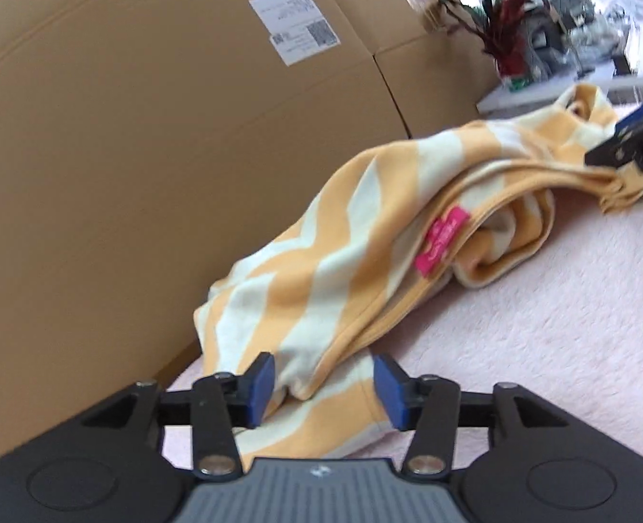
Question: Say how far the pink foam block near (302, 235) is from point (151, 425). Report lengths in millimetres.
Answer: This photo doesn't show any pink foam block.

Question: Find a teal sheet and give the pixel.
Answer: I can't answer that: there isn't a teal sheet in the photo.

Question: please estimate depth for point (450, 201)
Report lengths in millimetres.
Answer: About 164 mm from the camera.

